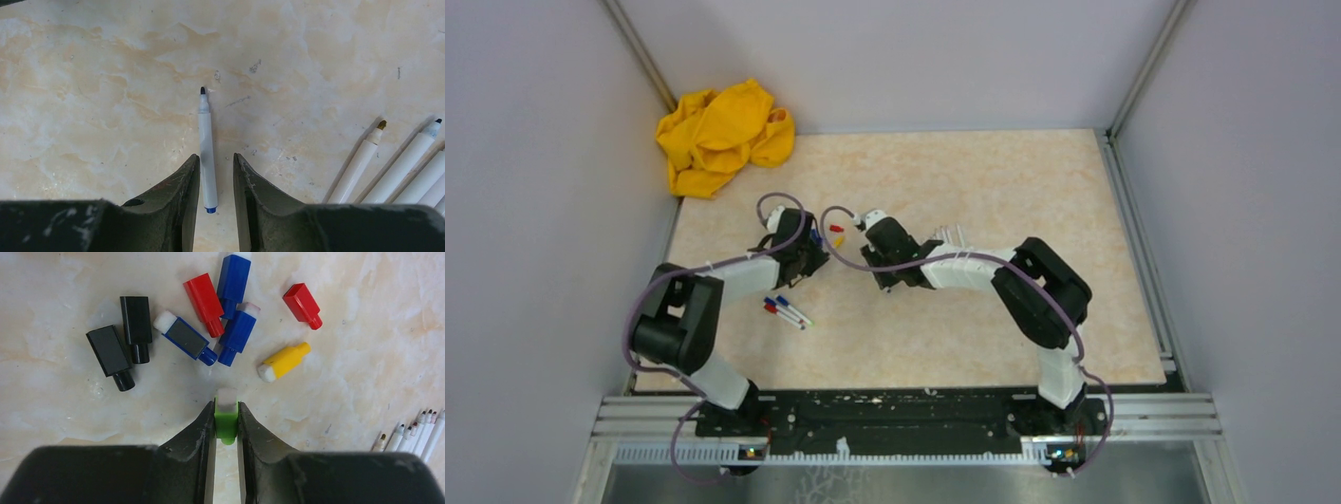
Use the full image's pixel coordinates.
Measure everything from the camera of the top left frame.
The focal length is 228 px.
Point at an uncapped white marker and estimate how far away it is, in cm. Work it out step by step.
Pixel: (206, 142)
Edges: (201, 88), (211, 213)
Size in pixels = sqrt((211 - 201)^2 + (213 - 88)^2) = 125 px
Physical size: about 9.1 cm
Distance = focal length * physical size / size in pixels = 228 * 9.1 / 125 = 16.6 cm
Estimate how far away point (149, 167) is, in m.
0.166
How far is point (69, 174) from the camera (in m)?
0.172
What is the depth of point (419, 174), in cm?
15.1
